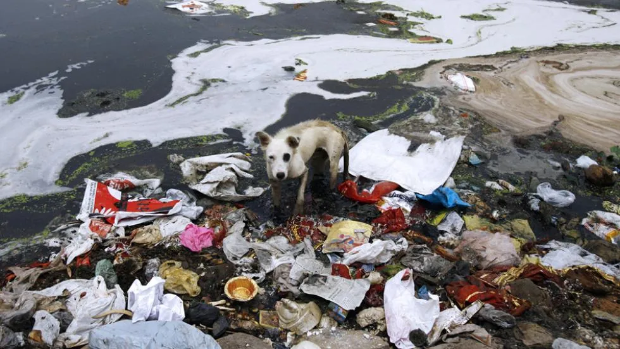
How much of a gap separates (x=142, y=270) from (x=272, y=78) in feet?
20.4

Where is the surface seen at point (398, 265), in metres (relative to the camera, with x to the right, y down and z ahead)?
(1.03, 1.05, 4.62)

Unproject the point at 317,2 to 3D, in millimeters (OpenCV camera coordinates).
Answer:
(275, -6483, 15125)

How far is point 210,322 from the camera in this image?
152 inches

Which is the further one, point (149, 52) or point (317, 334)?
point (149, 52)

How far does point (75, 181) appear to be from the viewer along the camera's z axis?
20.0 ft

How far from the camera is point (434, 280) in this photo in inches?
172

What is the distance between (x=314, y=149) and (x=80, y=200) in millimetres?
3403

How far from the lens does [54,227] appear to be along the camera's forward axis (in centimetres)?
521

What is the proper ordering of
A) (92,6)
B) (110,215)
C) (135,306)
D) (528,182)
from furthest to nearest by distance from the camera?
(92,6)
(528,182)
(110,215)
(135,306)

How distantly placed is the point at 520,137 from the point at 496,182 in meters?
1.90

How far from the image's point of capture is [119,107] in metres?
8.05

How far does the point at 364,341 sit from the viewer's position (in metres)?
3.78

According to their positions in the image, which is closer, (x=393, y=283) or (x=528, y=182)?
(x=393, y=283)

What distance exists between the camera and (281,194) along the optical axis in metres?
6.15

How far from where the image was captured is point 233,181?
6043 millimetres

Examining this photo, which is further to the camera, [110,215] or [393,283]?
[110,215]

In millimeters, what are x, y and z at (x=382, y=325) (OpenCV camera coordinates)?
(714, 1491, 3943)

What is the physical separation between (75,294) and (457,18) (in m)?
14.1

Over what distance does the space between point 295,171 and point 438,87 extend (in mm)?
5747

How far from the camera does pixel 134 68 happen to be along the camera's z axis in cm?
962

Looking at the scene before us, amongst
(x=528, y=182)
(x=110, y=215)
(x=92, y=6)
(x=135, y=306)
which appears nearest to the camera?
(x=135, y=306)

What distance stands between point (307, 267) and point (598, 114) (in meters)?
7.65
